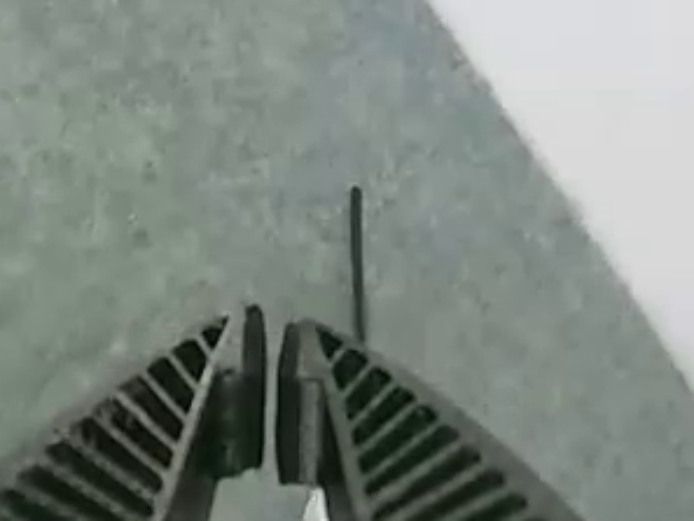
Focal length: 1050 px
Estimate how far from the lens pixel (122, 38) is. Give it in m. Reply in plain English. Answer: Around 0.441 metres.
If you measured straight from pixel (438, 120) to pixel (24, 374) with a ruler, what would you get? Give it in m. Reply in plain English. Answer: My estimate is 0.246 metres.
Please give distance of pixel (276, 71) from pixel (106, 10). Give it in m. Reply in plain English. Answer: Close to 0.081 metres.
